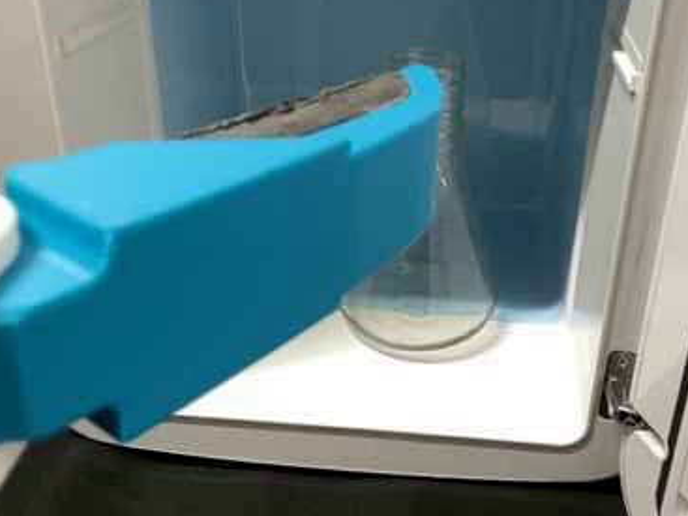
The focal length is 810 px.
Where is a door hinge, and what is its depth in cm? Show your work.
Position in the image: (619, 364)
Edges: (619, 351), (619, 423)
Apparent size = 423 - 351 = 72 px
Real size: about 2.7 cm
Distance = focal length * real size / apparent size = 810 * 2.7 / 72 = 30.4 cm
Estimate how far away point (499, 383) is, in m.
0.39
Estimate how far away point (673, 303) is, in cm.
28.9
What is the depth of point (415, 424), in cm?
36.2
